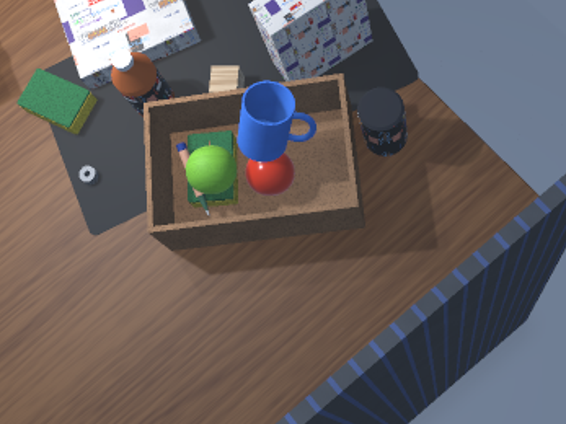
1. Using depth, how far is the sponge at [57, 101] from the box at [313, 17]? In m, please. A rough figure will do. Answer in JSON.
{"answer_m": 0.5}
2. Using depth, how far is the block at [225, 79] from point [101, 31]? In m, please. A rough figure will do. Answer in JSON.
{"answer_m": 0.2}
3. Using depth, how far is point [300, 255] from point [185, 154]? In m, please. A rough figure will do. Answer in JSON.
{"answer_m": 0.2}
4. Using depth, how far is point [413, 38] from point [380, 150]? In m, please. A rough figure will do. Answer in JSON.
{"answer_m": 1.2}
